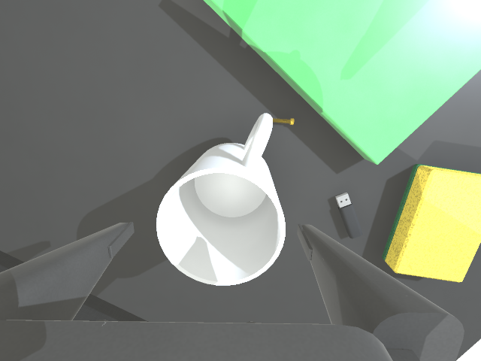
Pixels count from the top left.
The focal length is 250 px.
In this wrist-cam shot, should you move up or down to point straight at the bolt?
Answer: up
Shift the hand to face the spot at [413, 10]: how much over and up or down?
Answer: 5.8 inches right, 5.3 inches up
Estimate the distance between the fingertips and the mug.
Answer: ~5.1 inches
How far in front of the tool tip does the bolt sit along the gripper's axis, ignoring sideways offset?
Answer: ~4.7 inches
Distance, please: fingertips to the sponge located at [437, 224].
Answer: ~8.9 inches
Work out how far the gripper fingertips are from the spot at [390, 240].
Answer: ~8.7 inches
Is the bolt on the gripper's right or left side?
Answer: right
please estimate depth for the spot at [434, 215]
Answer: ~9.5 inches
